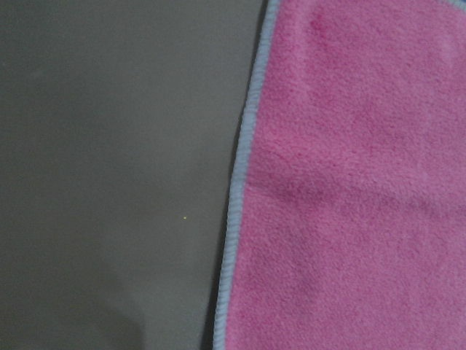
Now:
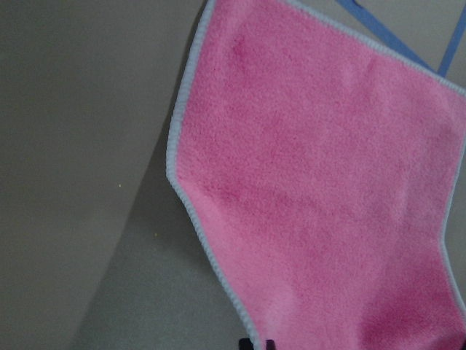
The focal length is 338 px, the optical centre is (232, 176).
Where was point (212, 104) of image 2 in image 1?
[293, 90]
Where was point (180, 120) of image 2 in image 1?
[254, 112]
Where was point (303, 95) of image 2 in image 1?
[398, 73]
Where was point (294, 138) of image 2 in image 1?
[392, 126]
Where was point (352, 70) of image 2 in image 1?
[450, 41]
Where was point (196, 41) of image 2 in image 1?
[269, 17]
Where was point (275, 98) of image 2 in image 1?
[366, 79]
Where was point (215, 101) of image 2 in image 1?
[297, 86]
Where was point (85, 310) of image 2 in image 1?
out of view
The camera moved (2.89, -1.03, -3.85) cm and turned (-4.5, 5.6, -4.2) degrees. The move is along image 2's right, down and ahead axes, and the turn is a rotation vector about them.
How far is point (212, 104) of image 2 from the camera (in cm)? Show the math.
Same point in image 1: (293, 90)
Lens distortion: small
Without the rotation = (293, 90) rotated by (4.5, -5.6, 4.2) degrees = (268, 66)
Shift in x = 268 - 212 = 56 px
Pixels from centre = 268 - 232 = 36 px
Depth = (focal length * move right - pixels from centre * move ahead) / shift = (338 * 2.89 - 36 * (-3.85)) / 56 = (976.82 - (-138.6)) / 56 = 1115.42 / 56 = 19.9 cm
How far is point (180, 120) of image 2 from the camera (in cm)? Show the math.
Same point in image 1: (254, 112)
Lens distortion: small
Without the rotation = (254, 112) rotated by (4.5, -5.6, 4.2) degrees = (227, 85)
Shift in x = 227 - 180 = 47 px
Pixels from centre = 227 - 232 = -5 px
Depth = (focal length * move right - pixels from centre * move ahead) / shift = (338 * 2.89 - (-5) * (-3.85)) / 47 = (976.82 - 19.25) / 47 = 957.57 / 47 = 20.4 cm
